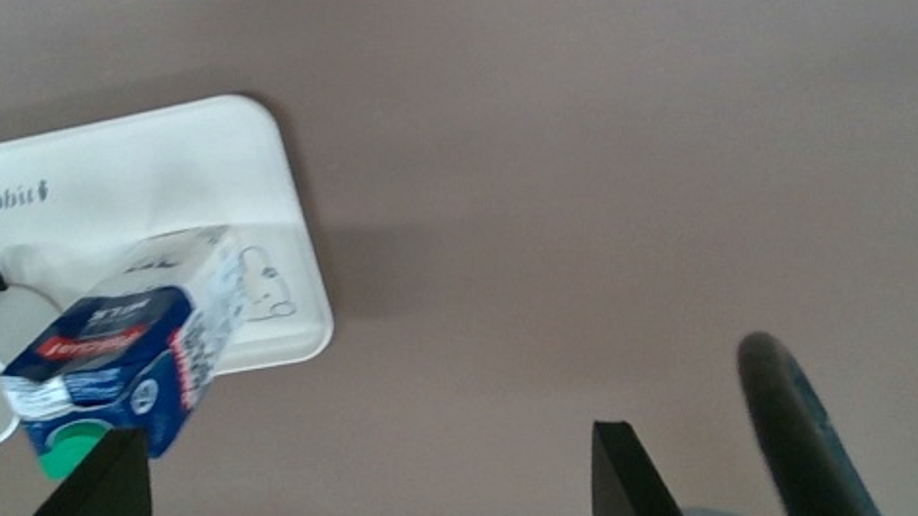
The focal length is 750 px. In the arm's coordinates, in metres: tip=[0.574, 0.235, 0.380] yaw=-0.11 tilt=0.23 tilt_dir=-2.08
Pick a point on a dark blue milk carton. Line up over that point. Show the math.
Dark blue milk carton: at (129, 357)
Spot straight below the gripper: (447, 73)
Offset right in the image ≈ -0.159 m
Offset up in the image ≈ -0.113 m
Image right, in the arm's axes = (cos(yaw), sin(yaw)) = (cos(-0.11), sin(-0.11)) = (0.994, -0.110)
Image up, in the arm's axes = (-sin(yaw), cos(yaw)) = (0.110, 0.994)
Move = offset right × image right + offset up × image up = -0.159 × (0.994, -0.110) + (-0.113) × (0.110, 0.994) = (-0.170, -0.095) m
Goal = tip + move = (0.574, 0.235) + (-0.170, -0.095) = (0.404, 0.140) m
Distance to move = √((-0.170)² + (-0.095)²) = 0.195 m
Already lined up (within 0.02 m)? 0.195 ≥ 0.02, so no
